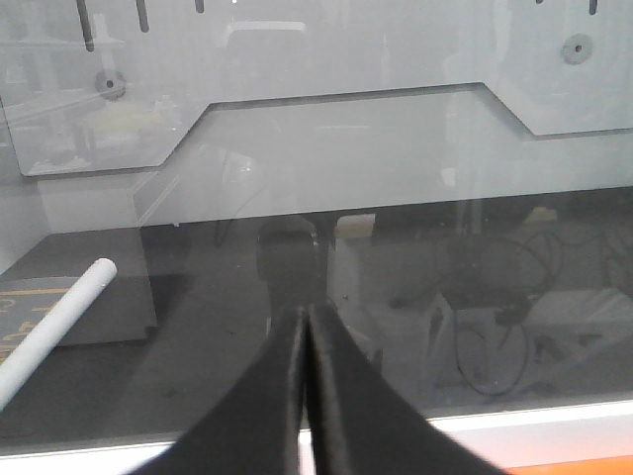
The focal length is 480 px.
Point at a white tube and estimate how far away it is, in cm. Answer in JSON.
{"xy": [18, 366], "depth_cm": 52.0}
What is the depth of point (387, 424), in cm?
6.8
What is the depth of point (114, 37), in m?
0.838
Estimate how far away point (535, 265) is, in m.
0.709
